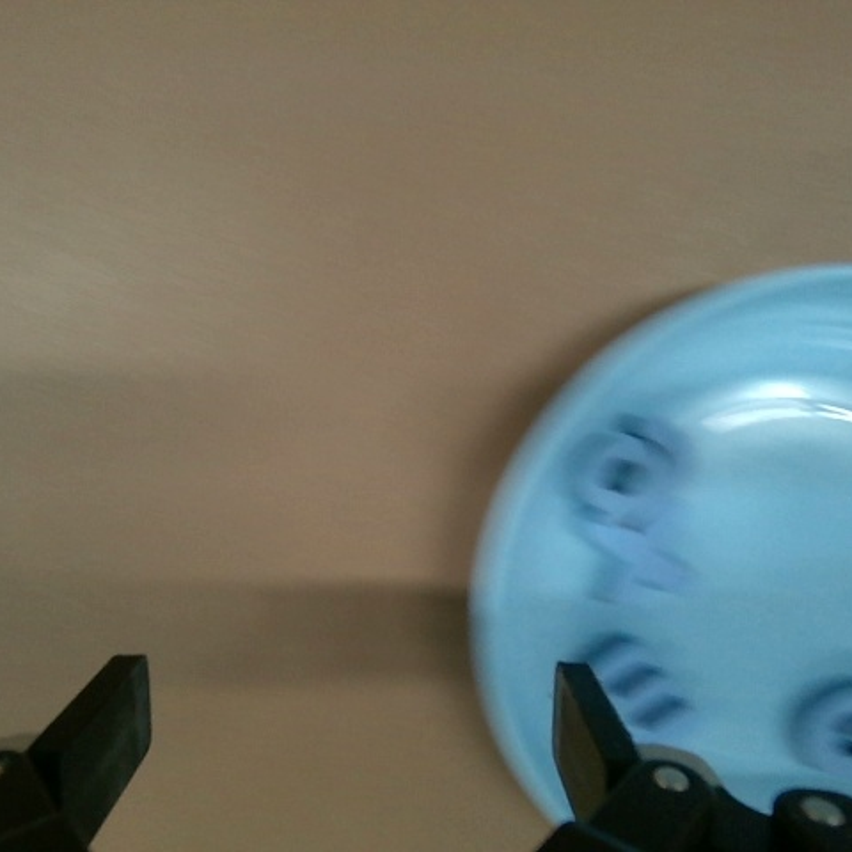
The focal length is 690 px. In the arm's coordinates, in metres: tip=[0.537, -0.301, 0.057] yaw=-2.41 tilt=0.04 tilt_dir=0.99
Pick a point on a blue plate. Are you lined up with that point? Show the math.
Blue plate: at (723, 528)
Where the gripper would land: (372, 602)
Error right in the image ~ 0.111 m
Error up in the image ~ 0.025 m
Image right, in the arm's axes = (cos(yaw), sin(yaw)) = (cos(-2.41), sin(-2.41)) = (-0.744, -0.668)
Image up, in the arm's axes = (-sin(yaw), cos(yaw)) = (0.668, -0.744)
Move = error right * image right + error up * image up = 0.111 * (-0.744, -0.668) + 0.025 * (0.668, -0.744) = (-0.066, -0.093) m
New position = tip + move = (0.537, -0.301) + (-0.066, -0.093) = (0.471, -0.394) m
Length of the move = sqrt((-0.066)**2 + (-0.093)**2) = 0.114 m
Lined up (within 0.02 m)? 0.114 >= 0.02, so no
